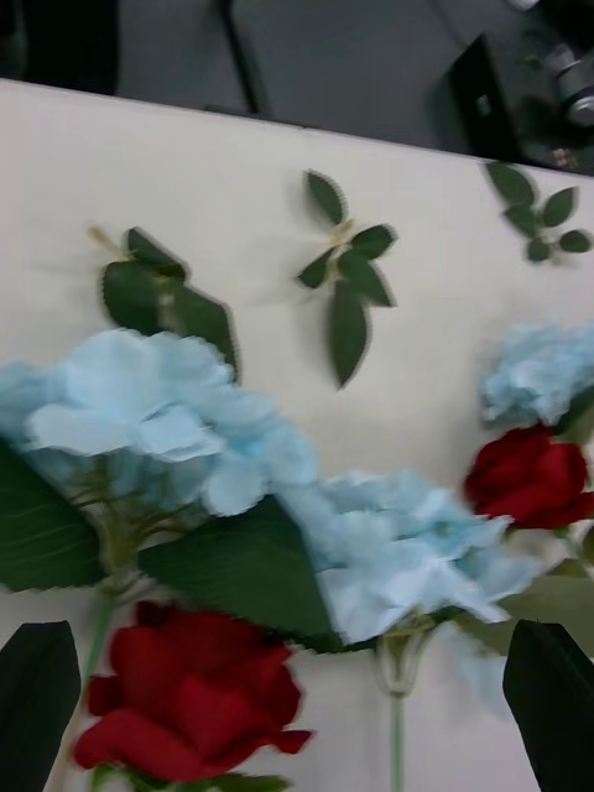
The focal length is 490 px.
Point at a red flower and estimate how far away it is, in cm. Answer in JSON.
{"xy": [186, 699], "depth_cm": 18.5}
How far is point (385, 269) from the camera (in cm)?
39.5
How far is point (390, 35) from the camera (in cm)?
198.9
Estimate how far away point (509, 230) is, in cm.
51.3
